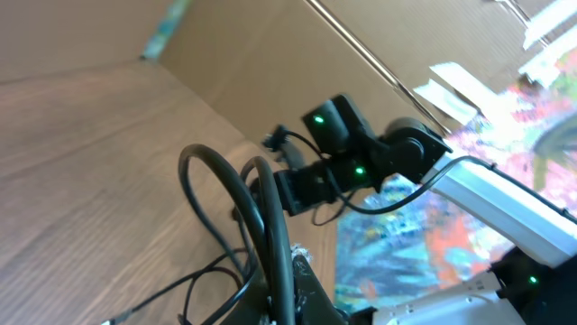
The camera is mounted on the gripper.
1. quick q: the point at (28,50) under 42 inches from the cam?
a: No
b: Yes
b
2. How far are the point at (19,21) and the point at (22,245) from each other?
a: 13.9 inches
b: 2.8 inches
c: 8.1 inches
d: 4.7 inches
a
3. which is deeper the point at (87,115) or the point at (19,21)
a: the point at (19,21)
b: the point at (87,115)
b
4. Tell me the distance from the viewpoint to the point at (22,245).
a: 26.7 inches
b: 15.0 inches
b
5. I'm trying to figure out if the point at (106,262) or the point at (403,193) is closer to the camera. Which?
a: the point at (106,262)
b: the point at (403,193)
a
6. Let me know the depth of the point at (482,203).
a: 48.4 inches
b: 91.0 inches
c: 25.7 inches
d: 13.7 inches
d
